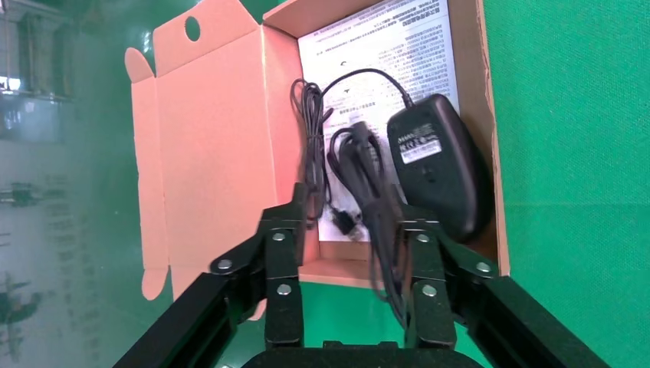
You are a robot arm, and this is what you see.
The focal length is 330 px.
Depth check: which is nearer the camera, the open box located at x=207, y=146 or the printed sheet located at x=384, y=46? The printed sheet is the nearer one.
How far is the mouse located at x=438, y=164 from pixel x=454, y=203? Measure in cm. roughly 2.8 centimeters
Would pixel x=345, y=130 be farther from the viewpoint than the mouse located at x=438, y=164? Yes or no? yes
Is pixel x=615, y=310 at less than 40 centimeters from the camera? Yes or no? yes
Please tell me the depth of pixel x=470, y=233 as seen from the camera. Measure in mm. I'd estimate 212 millimeters.
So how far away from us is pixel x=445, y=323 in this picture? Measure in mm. Around 85 millimeters.
